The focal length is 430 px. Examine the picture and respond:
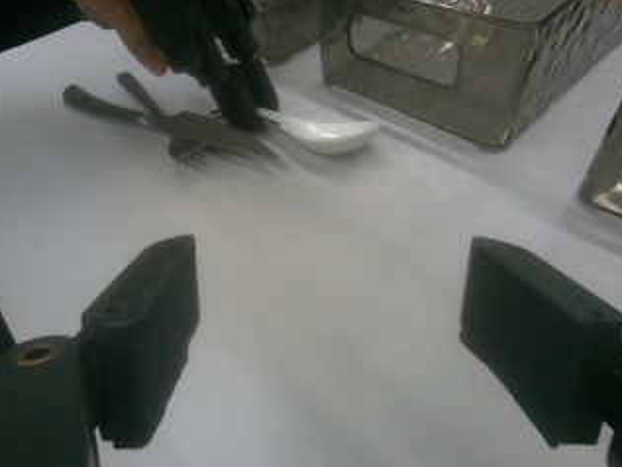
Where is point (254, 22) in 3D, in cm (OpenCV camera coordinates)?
(-4.7, -17.2, 34.4)

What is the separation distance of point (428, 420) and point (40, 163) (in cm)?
30.3

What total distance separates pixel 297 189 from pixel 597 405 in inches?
7.91

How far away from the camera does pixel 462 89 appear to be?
24.8cm

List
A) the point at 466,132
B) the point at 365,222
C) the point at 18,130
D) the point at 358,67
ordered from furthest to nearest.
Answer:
the point at 18,130 → the point at 358,67 → the point at 466,132 → the point at 365,222

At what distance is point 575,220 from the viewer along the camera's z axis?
222mm

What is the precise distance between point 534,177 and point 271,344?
0.17 m

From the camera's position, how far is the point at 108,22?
24.6 centimetres

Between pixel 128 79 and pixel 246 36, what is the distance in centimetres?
14.3

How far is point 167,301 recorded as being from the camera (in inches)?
3.06

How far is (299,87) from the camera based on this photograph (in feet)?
1.10

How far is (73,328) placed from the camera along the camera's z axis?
0.21 meters

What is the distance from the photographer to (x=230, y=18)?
27.0cm

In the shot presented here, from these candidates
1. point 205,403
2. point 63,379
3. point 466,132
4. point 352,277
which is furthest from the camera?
point 466,132

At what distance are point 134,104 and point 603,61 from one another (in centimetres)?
35.5

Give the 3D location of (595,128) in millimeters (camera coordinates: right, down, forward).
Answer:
(174, -64, 268)

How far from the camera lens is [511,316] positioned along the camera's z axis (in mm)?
86

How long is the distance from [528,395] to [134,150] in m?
0.29

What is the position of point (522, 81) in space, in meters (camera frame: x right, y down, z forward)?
(0.110, -0.079, 0.227)

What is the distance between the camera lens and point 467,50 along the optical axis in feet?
0.76

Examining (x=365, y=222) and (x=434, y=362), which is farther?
(x=365, y=222)

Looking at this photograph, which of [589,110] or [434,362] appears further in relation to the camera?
[589,110]

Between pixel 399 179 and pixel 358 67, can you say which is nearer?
pixel 399 179
